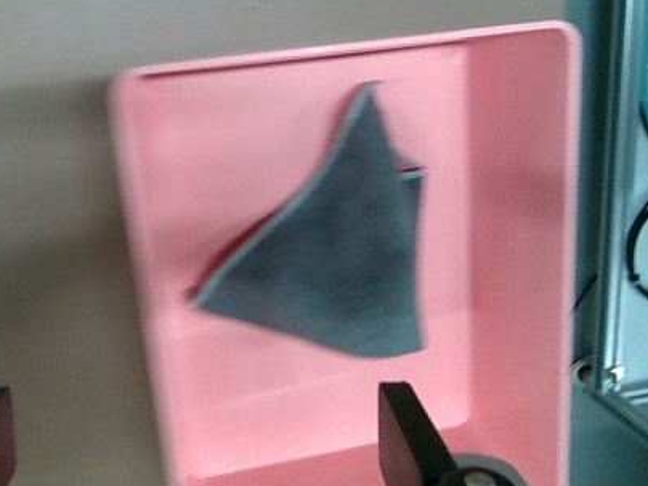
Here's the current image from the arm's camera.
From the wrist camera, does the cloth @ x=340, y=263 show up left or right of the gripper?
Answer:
right
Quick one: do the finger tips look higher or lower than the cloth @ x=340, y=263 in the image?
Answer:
lower
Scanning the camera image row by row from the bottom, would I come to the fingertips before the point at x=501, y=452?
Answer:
no
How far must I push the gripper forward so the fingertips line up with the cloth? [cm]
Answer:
approximately 25.6cm
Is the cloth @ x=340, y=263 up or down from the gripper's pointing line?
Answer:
down
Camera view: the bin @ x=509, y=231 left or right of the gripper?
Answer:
right
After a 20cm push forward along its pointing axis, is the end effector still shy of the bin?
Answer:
yes
